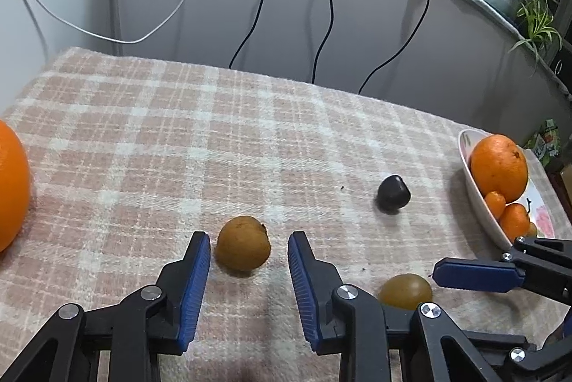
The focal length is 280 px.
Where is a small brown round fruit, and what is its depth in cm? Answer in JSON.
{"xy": [243, 246], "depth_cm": 12.1}
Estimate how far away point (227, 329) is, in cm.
11.1
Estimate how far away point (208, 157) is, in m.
0.177
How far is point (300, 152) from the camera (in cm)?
19.7
